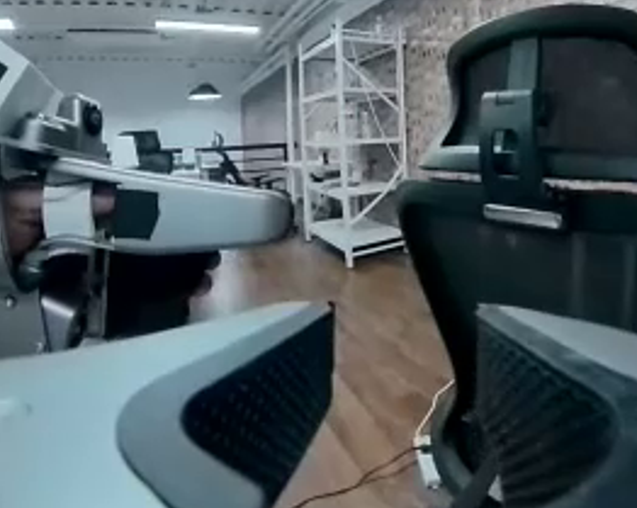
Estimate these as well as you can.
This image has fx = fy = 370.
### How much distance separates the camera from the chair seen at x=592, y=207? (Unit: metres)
About 0.30 meters

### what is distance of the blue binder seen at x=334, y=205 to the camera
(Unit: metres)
Not visible

